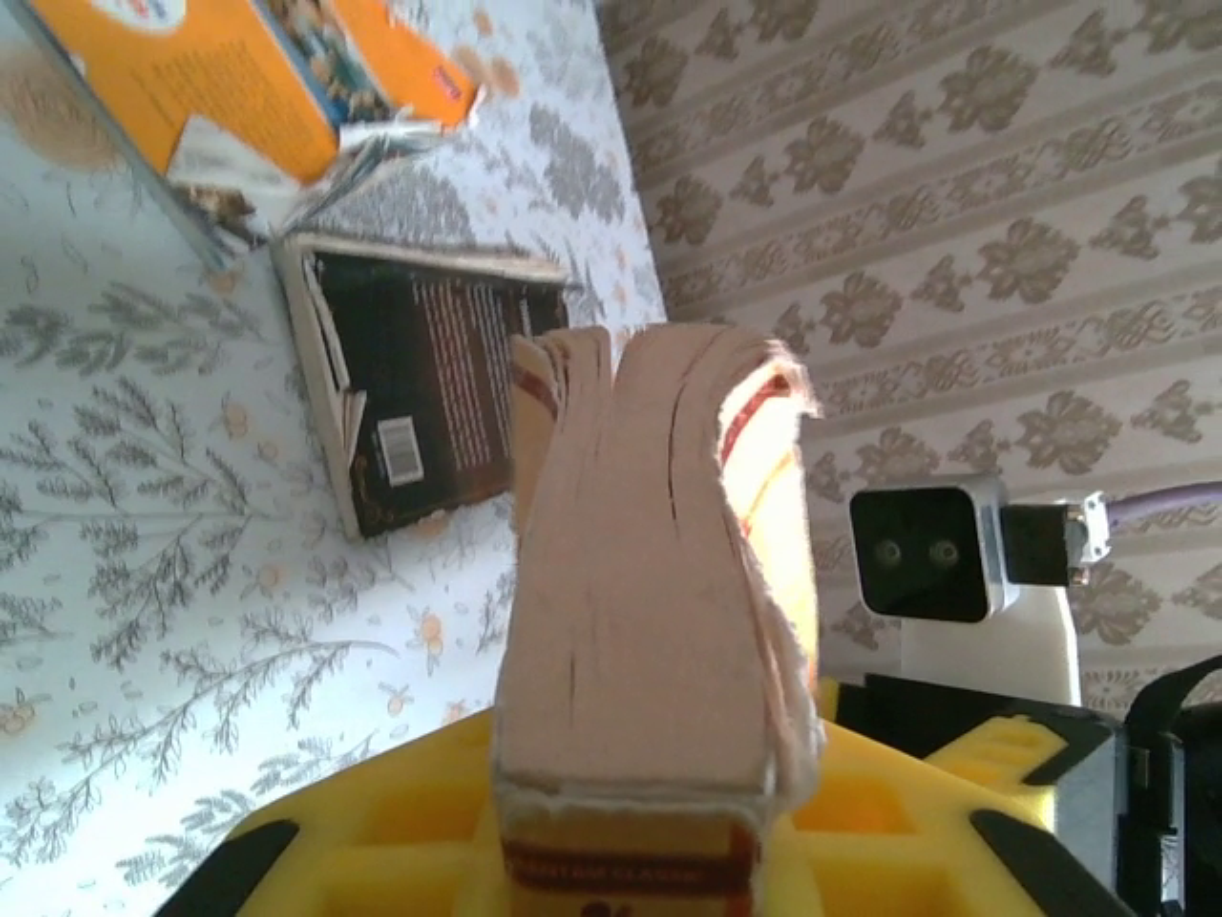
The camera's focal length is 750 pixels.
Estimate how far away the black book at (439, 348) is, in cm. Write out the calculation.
Real span ≈ 14.1 cm
Edge pixels: (414, 248), (478, 502)
Apparent span = sqrt((478 - 414)^2 + (502 - 248)^2) = 262 px
Distance from the camera = focal length * real span / apparent span = 750 * 14.1 / 262 = 40.4 cm
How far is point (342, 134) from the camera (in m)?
0.374
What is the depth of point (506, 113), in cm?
53.3
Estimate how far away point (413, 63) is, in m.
0.428
